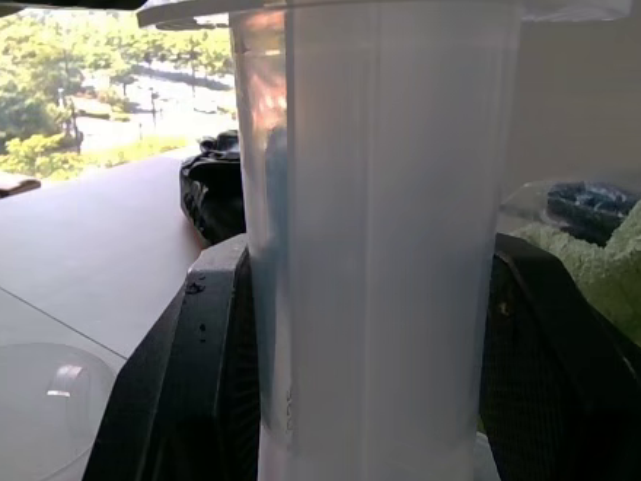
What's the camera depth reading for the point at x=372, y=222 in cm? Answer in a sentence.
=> Measured from the camera, the point at x=372, y=222 is 7.2 cm away.
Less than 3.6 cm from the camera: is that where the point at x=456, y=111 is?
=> No
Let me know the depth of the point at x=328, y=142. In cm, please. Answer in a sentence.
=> In camera coordinates, the point at x=328, y=142 has a depth of 7.0 cm.
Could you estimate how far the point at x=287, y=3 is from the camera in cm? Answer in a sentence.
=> The distance from the camera to the point at x=287, y=3 is 6.6 cm.
